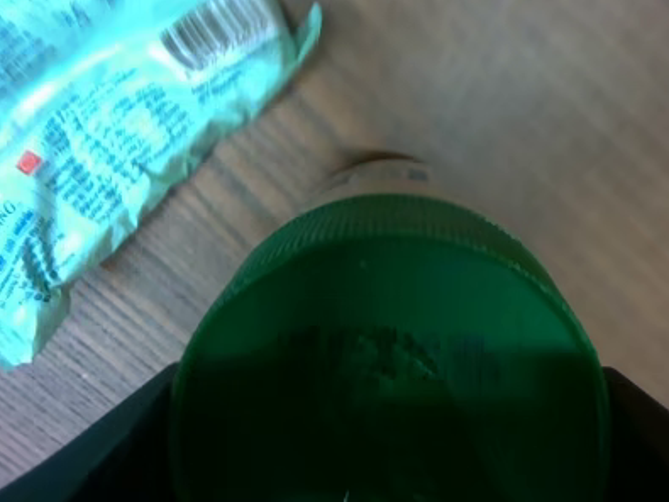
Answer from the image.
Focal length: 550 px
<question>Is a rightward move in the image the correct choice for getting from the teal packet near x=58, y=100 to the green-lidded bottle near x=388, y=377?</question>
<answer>yes</answer>
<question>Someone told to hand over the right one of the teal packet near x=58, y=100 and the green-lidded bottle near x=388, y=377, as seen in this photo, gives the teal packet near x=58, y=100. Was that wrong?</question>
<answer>yes</answer>
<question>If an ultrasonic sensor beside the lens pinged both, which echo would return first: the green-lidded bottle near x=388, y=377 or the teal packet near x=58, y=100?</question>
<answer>the green-lidded bottle</answer>
